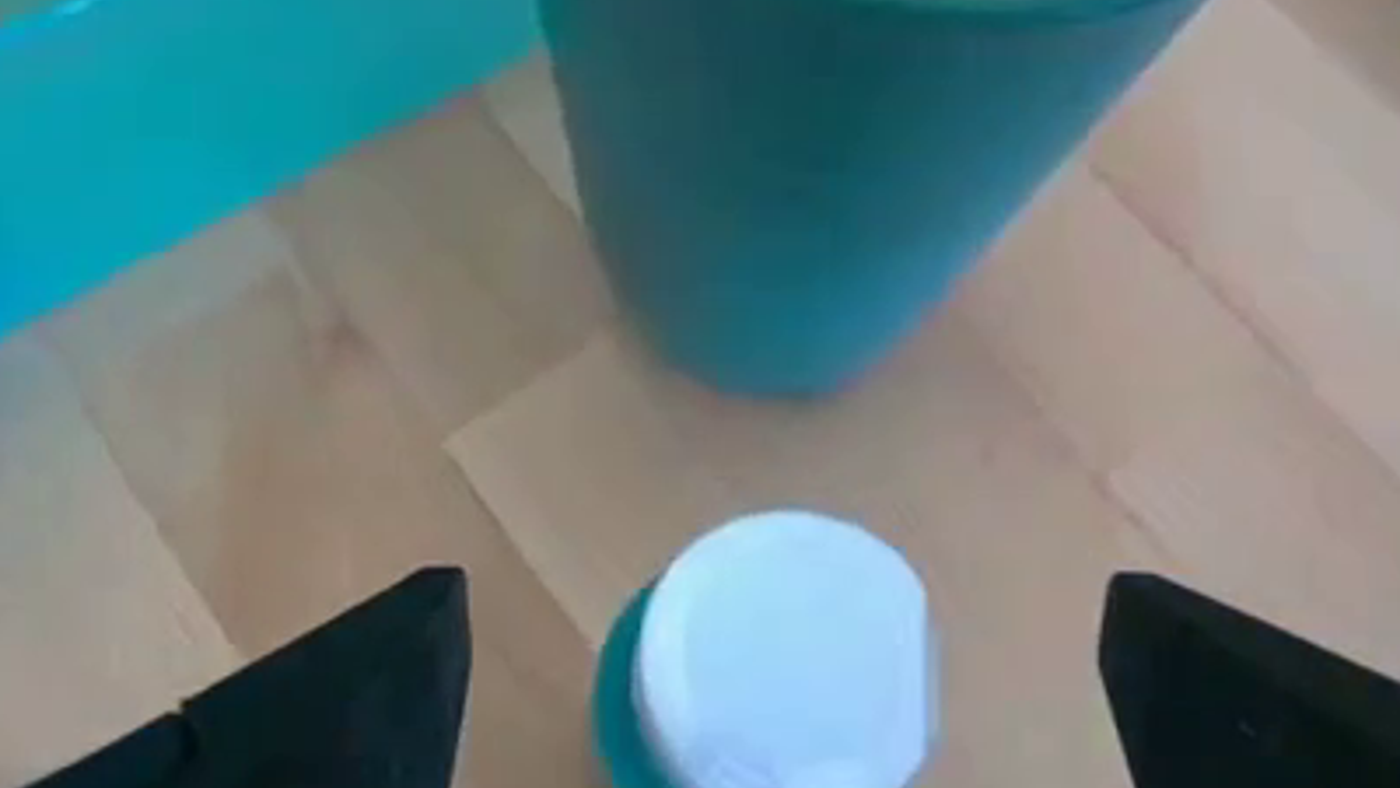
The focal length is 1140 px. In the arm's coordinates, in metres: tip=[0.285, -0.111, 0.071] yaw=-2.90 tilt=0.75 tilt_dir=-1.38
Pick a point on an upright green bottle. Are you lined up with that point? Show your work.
Upright green bottle: at (775, 684)
Where the gripper would land if it went straight down: (801, 619)
Gap right in the picture ≈ -0.004 m
Gap up in the picture ≈ -0.007 m
Picture right, in the arm's axes = (cos(yaw), sin(yaw)) = (cos(-2.90), sin(-2.90)) = (-0.971, -0.239)
Picture up, in the arm's axes = (-sin(yaw), cos(yaw)) = (0.239, -0.971)
Move = gap right * picture right + gap up * picture up = -0.004 * (-0.971, -0.239) + (-0.007) * (0.239, -0.971) = (0.002, 0.008) m
Target = tip + move = (0.285, -0.111) + (0.002, 0.008) = (0.287, -0.103) m
Distance to move = sqrt(0.002^2 + 0.008^2) = 0.008 m
Lined up (within 0.02 m)? 0.008 < 0.02, so yes
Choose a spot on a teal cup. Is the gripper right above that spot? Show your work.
Teal cup: at (908, 50)
Where the gripper would land if it went straight down: (801, 619)
Gap right in the picture ≈ 0.008 m
Gap up in the picture ≈ 0.044 m
Picture right, in the arm's axes = (cos(yaw), sin(yaw)) = (cos(-2.90), sin(-2.90)) = (-0.971, -0.239)
Picture up, in the arm's axes = (-sin(yaw), cos(yaw)) = (0.239, -0.971)
Move = gap right * picture right + gap up * picture up = 0.008 * (-0.971, -0.239) + 0.044 * (0.239, -0.971) = (0.003, -0.045) m
Target = tip + move = (0.285, -0.111) + (0.003, -0.045) = (0.288, -0.156) m
Distance to move = sqrt(0.003^2 + (-0.045)^2) = 0.045 m
Lined up (within 0.02 m)? 0.045 >= 0.02, so no
